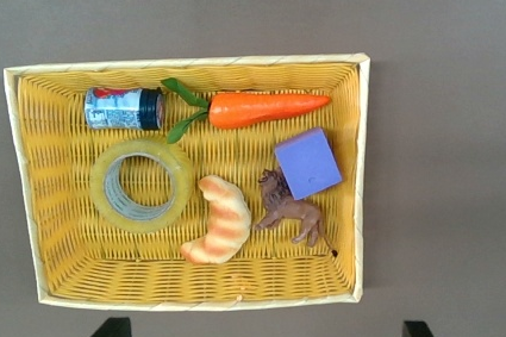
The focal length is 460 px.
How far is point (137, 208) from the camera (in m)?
0.57
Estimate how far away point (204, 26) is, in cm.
54.6
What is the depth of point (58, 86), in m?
0.52
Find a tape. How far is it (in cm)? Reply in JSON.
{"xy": [138, 218], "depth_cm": 54.3}
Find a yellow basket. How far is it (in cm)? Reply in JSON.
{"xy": [93, 263], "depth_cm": 59.6}
